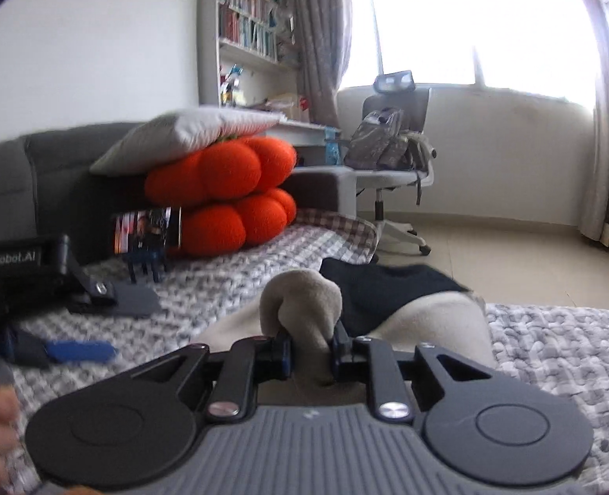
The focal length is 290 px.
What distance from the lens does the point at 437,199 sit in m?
2.002

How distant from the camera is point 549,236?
5.265 ft

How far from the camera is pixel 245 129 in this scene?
667 millimetres

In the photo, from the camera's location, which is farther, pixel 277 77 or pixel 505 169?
pixel 277 77

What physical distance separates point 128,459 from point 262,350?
0.061 m

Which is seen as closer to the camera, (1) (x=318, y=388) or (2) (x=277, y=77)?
(1) (x=318, y=388)

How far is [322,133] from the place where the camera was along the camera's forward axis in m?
1.713

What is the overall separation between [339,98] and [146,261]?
202.1 cm

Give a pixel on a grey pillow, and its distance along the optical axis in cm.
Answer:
[189,129], 49.5 cm

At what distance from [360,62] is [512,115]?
1.240 meters

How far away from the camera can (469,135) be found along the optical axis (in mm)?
1758

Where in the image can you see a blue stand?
(146, 256)

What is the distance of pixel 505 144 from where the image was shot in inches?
65.00

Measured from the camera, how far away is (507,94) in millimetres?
1527

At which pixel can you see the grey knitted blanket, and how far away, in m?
[213, 285], 0.423 m

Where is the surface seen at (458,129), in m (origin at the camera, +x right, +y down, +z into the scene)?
(1.115, -0.868, 1.780)

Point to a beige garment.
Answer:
[437, 321]

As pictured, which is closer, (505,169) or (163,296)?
(163,296)

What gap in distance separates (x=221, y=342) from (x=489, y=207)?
7.292 feet

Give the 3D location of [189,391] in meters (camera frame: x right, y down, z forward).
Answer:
(-0.031, 0.038, 0.066)

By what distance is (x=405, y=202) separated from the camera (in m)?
2.099

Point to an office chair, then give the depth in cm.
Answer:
(415,107), 145.3 cm
